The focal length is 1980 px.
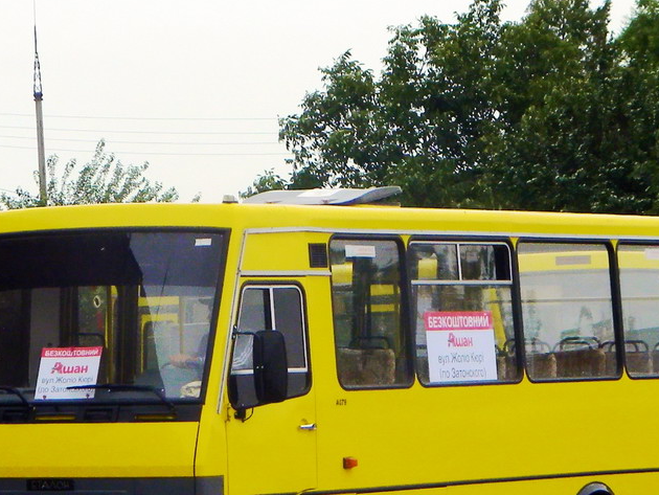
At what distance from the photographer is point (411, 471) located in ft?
41.9

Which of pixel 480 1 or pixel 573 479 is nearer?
pixel 573 479

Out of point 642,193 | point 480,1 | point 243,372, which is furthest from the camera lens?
point 480,1

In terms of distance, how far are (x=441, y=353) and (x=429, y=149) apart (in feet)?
177

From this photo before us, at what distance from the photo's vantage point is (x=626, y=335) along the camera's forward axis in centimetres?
1492

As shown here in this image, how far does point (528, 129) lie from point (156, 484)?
35930 millimetres

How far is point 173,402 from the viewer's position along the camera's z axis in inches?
448

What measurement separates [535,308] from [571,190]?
104 feet

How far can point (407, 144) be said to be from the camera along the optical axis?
67.1 m

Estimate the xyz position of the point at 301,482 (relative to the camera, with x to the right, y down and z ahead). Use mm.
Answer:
(-167, 1415, 11893)

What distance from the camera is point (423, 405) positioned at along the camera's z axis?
1290cm

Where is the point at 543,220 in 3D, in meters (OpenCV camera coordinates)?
(1.54, -0.20, 14.31)

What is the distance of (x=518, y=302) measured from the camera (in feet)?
45.7

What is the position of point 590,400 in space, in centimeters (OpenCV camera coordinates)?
(190, 111, 1443)

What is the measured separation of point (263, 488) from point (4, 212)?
8.17 feet

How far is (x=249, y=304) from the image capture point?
11787 mm

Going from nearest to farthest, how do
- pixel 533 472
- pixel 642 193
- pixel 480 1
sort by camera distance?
pixel 533 472 < pixel 642 193 < pixel 480 1

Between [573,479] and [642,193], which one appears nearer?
[573,479]

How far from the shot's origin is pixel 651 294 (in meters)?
15.3

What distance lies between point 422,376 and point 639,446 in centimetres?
264

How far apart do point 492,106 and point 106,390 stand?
5395 centimetres

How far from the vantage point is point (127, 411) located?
37.5ft

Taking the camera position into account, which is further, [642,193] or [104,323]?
[642,193]
